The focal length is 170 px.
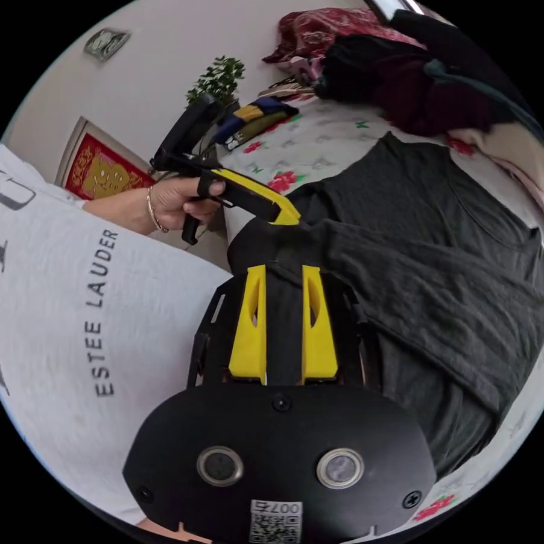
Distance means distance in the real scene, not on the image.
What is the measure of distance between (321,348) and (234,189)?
7.24 inches

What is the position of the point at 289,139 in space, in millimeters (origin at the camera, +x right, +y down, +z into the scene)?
(62, -483, 506)

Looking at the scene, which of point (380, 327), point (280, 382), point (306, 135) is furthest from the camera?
point (306, 135)

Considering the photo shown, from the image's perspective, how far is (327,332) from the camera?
0.071 m

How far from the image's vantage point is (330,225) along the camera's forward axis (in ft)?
0.910

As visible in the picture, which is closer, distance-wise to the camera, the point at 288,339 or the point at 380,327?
the point at 380,327

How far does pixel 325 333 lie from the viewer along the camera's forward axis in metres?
0.071

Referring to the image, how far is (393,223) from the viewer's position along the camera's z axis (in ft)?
0.723

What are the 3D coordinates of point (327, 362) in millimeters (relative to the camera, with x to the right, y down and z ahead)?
(22, 36, 60)

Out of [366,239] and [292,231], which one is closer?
[366,239]

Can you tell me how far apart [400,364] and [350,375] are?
178mm

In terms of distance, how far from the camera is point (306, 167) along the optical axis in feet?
1.293

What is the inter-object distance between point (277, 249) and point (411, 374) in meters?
0.295

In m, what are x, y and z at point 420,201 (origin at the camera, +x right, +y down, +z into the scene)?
(0.253, -0.121, 0.206)

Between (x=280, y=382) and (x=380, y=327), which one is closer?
(x=380, y=327)

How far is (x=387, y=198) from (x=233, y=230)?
36.4 centimetres

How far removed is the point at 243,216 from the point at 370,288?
1.132ft

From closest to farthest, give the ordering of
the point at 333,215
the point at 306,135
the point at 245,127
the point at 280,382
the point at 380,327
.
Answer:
the point at 380,327, the point at 280,382, the point at 333,215, the point at 306,135, the point at 245,127

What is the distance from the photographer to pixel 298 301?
26.1cm

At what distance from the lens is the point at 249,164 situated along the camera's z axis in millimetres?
552

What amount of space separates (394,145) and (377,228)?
9.77 inches

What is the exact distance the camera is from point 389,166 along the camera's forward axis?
0.836 feet

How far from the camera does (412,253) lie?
19.1 cm
